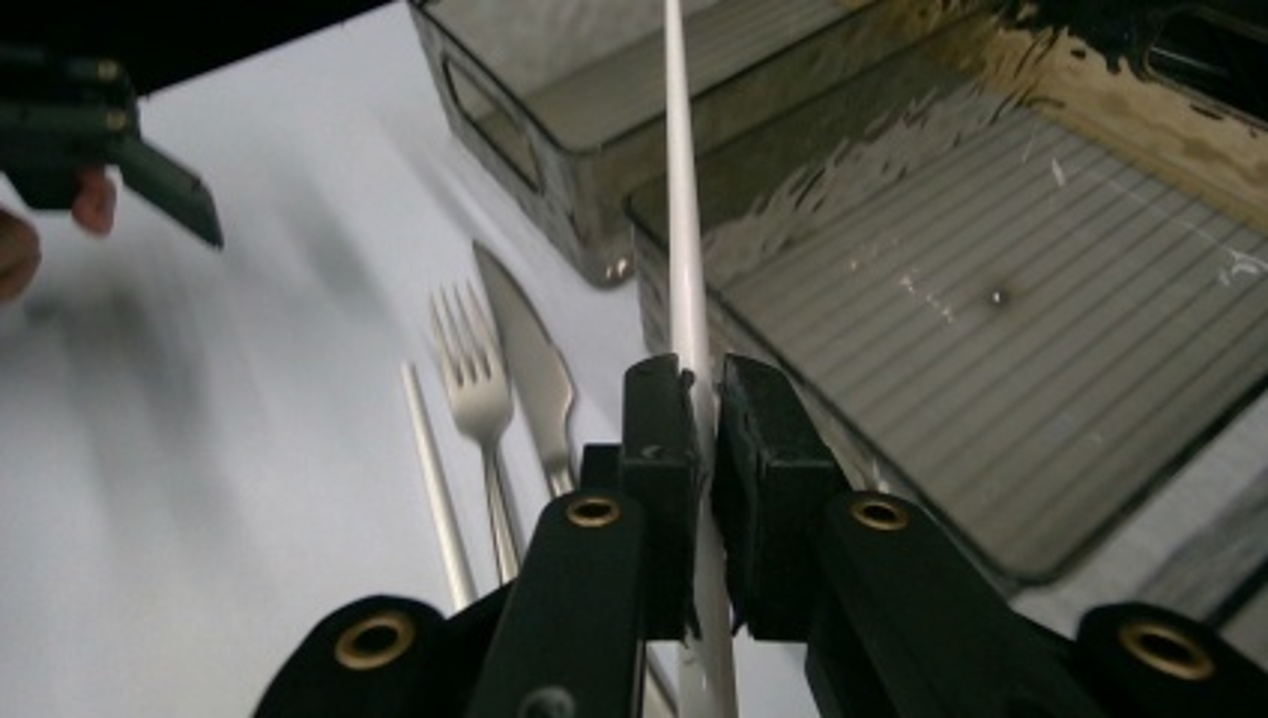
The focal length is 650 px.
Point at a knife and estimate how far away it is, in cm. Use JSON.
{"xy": [533, 360], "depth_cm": 26.5}
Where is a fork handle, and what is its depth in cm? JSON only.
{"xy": [494, 486], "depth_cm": 23.5}
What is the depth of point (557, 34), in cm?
35.6
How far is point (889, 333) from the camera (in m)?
0.259
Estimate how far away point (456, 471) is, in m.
0.244
